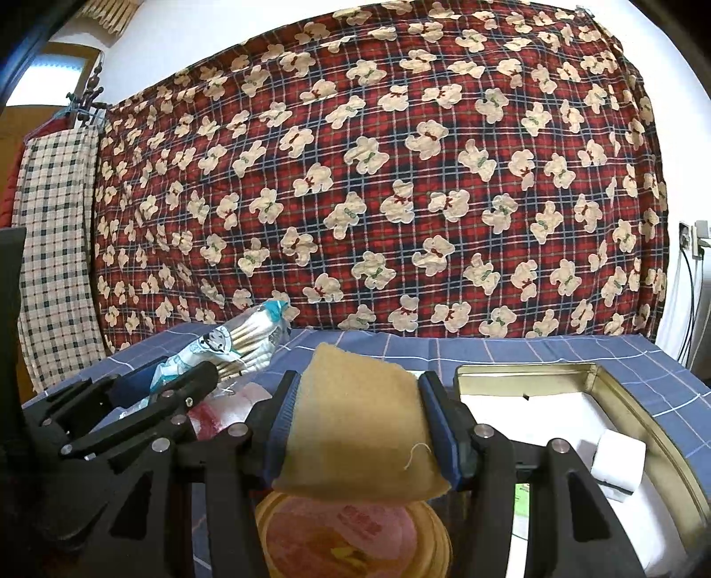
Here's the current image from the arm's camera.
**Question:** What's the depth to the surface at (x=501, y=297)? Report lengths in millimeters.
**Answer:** 466

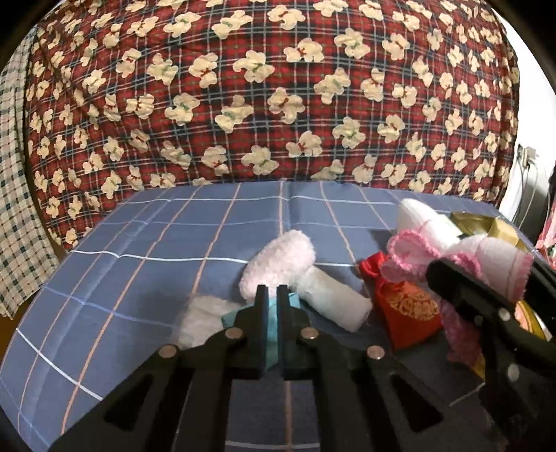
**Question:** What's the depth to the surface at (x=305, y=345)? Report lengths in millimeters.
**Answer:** 73

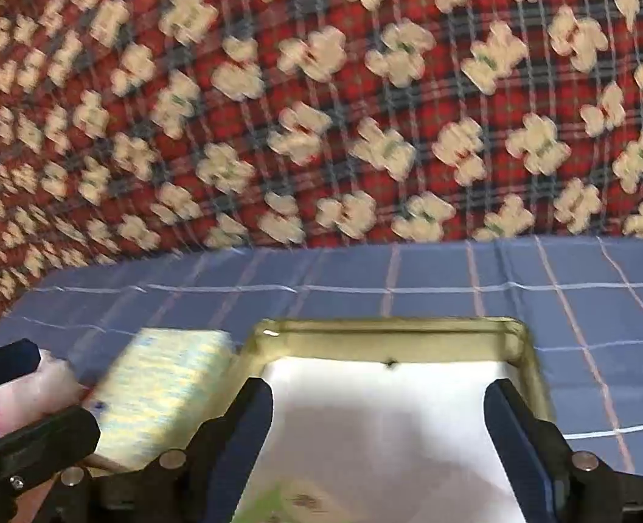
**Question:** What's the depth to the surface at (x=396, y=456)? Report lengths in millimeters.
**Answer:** 203

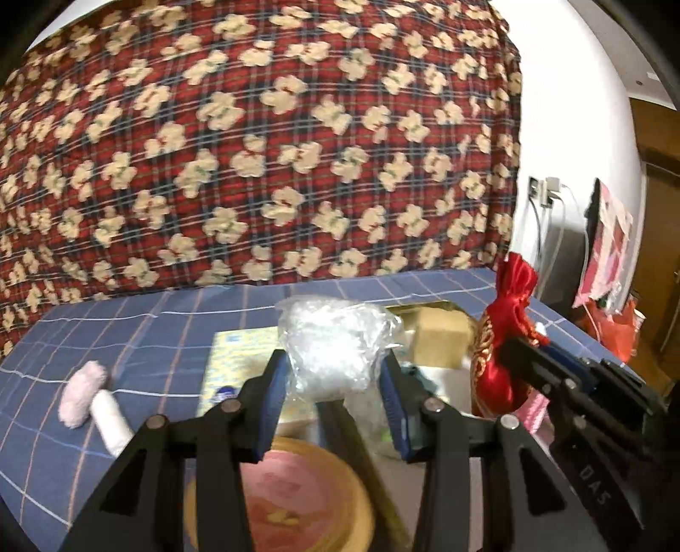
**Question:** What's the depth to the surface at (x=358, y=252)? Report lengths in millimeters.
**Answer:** 541

